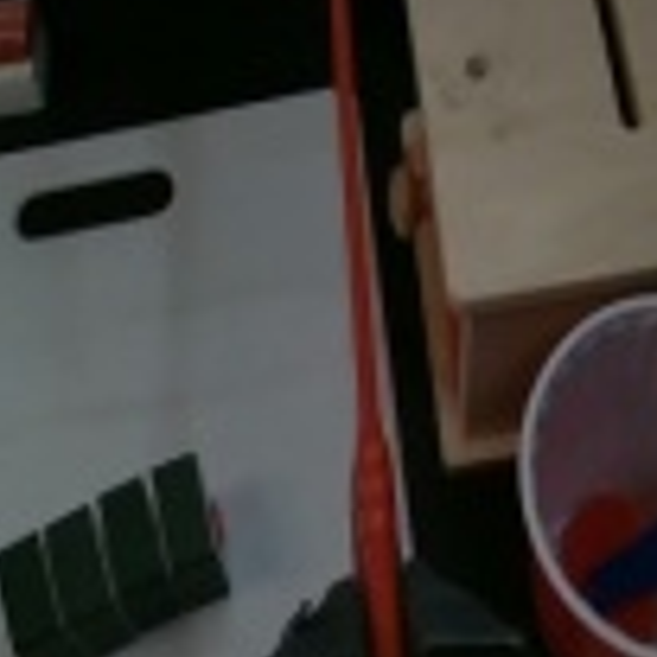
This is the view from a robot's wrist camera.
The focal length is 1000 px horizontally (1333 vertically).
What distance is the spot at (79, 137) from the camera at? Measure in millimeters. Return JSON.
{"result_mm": 540}

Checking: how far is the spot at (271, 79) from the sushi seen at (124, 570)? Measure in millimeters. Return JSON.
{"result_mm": 231}

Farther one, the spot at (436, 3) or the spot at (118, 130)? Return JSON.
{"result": "spot at (118, 130)"}

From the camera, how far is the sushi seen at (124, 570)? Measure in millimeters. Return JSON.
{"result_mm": 399}

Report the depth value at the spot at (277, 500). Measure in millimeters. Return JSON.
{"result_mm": 447}

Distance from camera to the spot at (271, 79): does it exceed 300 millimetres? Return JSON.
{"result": true}

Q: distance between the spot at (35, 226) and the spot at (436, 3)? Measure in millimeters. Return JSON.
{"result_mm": 231}

